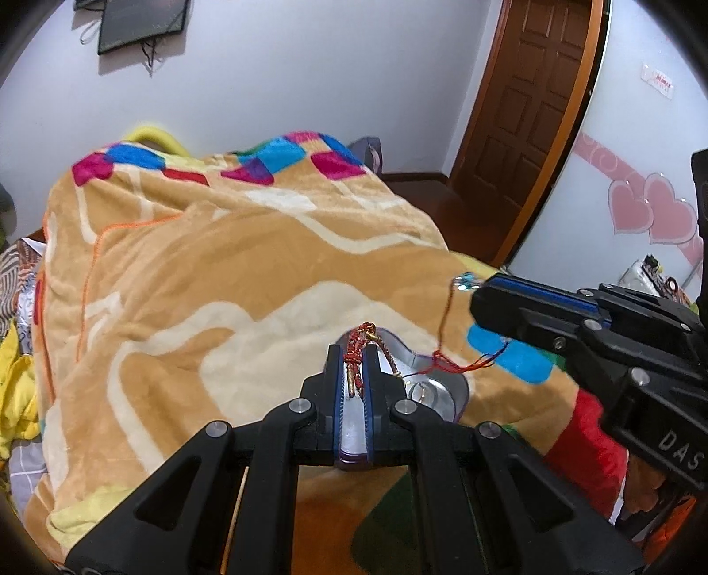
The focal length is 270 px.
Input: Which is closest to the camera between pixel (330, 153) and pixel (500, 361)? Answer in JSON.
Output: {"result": "pixel (500, 361)"}
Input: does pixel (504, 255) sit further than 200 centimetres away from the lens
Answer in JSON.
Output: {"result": false}
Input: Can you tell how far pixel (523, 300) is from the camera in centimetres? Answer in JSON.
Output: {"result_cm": 8.1}
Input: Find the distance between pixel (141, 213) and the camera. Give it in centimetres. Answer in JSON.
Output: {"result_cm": 31.7}
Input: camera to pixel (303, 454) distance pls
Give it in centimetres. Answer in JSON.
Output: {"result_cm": 6.5}
